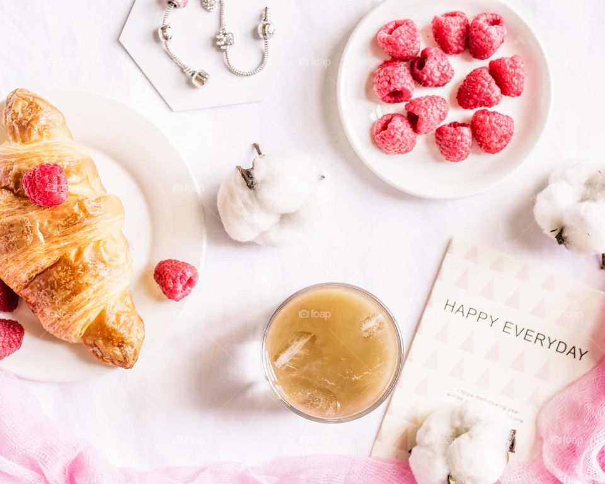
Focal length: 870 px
Q: What's the actual width across the white cotton flower at 273,199?
Options: 37 mm | 61 mm | 102 mm | 22 mm
A: 61 mm
Q: Am I right that the glass tumbler rim is wider than 41 mm?
Options: No | Yes
A: Yes
Q: Depth of the white cotton flower at 273,199 from the viewer?
Options: 304 mm | 469 mm
A: 469 mm
Q: Hey, how wide's the raspberry at 478,90?
Options: 11 mm | 22 mm
A: 22 mm
